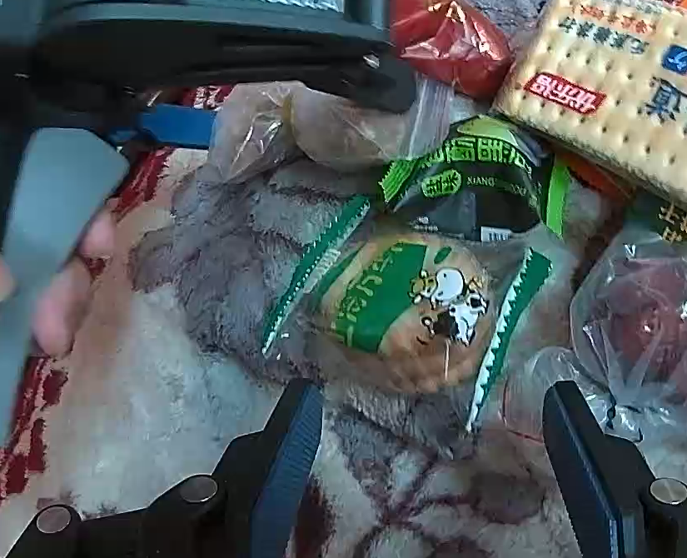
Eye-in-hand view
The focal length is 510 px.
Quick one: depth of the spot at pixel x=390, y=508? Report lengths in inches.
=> 6
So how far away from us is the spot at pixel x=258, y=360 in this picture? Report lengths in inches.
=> 7
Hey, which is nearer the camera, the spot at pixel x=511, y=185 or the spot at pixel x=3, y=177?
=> spot at pixel x=3, y=177
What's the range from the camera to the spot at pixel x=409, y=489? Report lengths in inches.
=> 6
